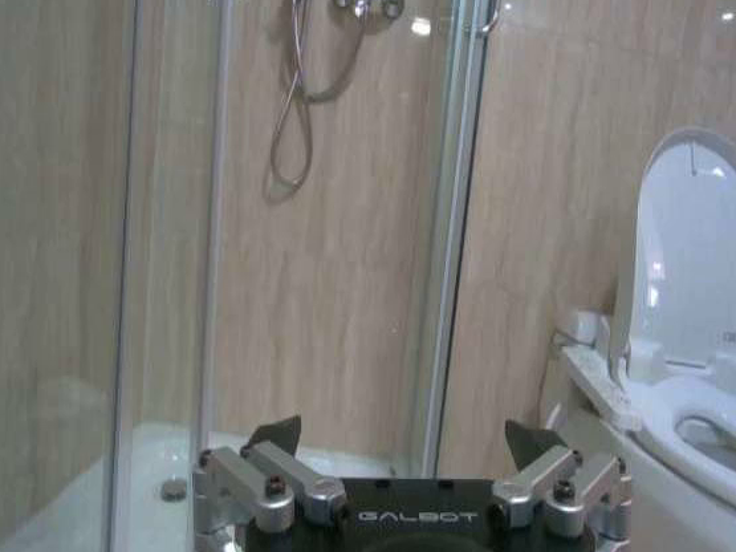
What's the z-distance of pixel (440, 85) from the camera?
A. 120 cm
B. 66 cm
A
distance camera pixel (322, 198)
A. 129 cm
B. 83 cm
A
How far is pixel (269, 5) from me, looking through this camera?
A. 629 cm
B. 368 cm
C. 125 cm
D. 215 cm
C
